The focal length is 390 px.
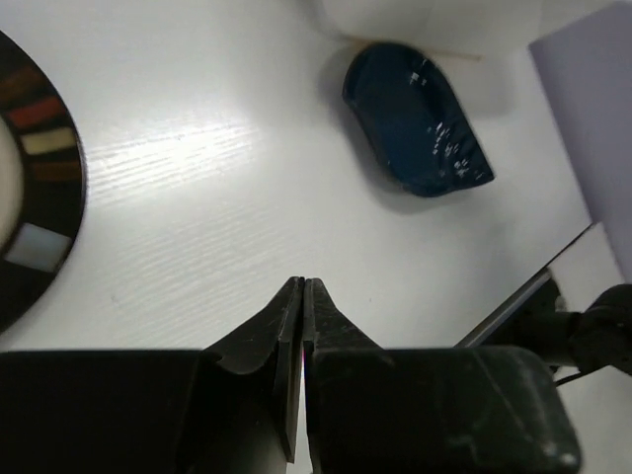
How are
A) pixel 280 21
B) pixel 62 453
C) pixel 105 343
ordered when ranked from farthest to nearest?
pixel 280 21 → pixel 105 343 → pixel 62 453

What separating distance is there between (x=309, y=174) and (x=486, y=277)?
9.99 inches

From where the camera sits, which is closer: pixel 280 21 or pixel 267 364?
pixel 267 364

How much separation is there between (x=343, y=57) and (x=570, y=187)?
43.8 cm

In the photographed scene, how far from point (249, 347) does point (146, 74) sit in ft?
0.891

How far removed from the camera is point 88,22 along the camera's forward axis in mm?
266

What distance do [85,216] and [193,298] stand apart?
88 millimetres

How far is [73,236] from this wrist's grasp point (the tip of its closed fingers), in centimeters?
15.4

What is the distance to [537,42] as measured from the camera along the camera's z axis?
59.4 cm

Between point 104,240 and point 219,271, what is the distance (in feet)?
0.262

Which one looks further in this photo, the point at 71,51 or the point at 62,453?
the point at 71,51

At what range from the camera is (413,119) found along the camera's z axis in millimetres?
393

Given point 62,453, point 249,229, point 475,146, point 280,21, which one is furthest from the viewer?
point 475,146

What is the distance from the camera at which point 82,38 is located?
0.861 feet

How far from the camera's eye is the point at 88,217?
9.78 inches

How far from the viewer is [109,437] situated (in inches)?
1.18

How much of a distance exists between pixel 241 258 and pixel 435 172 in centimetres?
22.2

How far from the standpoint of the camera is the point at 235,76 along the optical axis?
320mm

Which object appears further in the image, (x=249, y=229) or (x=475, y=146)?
(x=475, y=146)

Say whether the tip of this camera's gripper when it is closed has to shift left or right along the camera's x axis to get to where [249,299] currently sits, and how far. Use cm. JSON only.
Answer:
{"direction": "left", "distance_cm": 4.8}

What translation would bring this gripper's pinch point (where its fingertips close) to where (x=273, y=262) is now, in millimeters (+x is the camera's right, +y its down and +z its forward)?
(-31, 0, 164)

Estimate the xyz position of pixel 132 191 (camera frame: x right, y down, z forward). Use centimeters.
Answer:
(-12.8, -3.6, 26.5)

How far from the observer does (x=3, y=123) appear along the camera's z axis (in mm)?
222

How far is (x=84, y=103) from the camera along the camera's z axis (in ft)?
0.843

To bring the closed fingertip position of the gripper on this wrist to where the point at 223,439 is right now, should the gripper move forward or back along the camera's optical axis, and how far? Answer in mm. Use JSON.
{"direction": "back", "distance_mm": 105}

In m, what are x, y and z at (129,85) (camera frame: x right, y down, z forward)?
(-0.135, -0.113, 0.274)

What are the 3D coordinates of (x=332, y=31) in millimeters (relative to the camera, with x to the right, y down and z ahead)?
(13, -205, 372)
